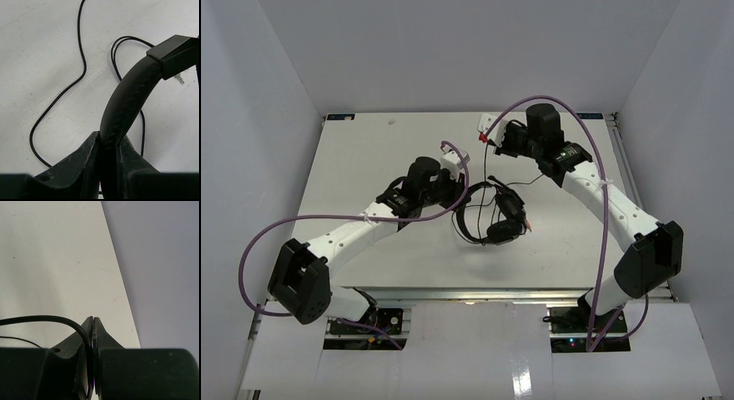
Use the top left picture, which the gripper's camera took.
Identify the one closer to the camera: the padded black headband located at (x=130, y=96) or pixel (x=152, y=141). The padded black headband located at (x=130, y=96), by the look of it.
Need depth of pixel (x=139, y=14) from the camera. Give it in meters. About 0.354 m from the camera.
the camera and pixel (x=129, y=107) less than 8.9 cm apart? no
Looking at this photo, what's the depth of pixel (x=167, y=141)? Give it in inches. 12.8 in, roughly.
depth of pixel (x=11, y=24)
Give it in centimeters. The camera is 31.1 cm from pixel (x=11, y=24).
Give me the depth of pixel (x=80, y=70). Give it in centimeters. About 31.8 cm.
